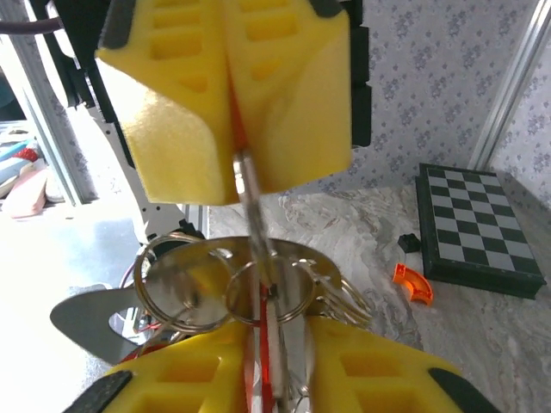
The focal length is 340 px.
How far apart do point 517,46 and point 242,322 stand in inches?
36.66

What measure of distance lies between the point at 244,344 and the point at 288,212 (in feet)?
2.232

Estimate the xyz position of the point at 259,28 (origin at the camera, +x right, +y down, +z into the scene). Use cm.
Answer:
(-0.4, -3.7, 6.9)

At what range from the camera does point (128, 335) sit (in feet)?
1.676

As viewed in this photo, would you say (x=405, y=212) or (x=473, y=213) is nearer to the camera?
(x=473, y=213)

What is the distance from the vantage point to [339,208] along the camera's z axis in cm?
76.7

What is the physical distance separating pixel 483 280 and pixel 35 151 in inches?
43.06

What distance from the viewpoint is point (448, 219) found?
67.1 centimetres

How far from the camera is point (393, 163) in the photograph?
873mm

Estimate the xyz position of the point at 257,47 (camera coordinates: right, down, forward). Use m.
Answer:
(-0.003, -0.029, 0.061)

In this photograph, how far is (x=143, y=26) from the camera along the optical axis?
2.78 inches

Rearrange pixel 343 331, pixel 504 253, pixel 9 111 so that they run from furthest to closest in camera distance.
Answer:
pixel 9 111
pixel 504 253
pixel 343 331

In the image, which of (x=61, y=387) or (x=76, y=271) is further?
(x=76, y=271)

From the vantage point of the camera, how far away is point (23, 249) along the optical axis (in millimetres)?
654

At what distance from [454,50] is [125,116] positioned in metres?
0.838

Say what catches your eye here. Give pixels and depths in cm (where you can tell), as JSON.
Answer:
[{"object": "keyring", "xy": [225, 279]}, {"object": "thin silvery key", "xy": [245, 176], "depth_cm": 5.2}]

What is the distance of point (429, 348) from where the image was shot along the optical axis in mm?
494

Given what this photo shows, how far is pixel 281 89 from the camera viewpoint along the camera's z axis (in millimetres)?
54
